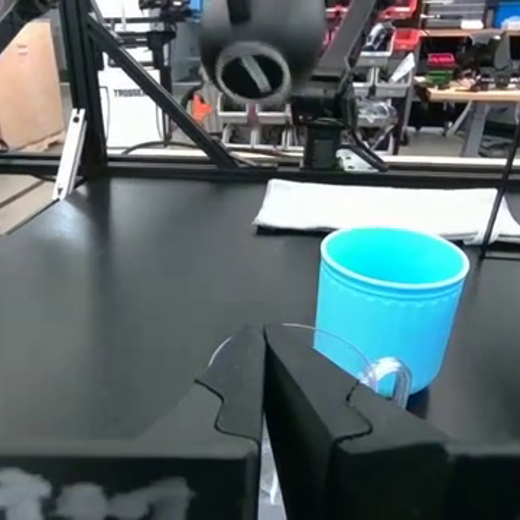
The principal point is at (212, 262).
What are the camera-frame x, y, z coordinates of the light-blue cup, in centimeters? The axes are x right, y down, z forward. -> (11.5, -0.2, 32.7)
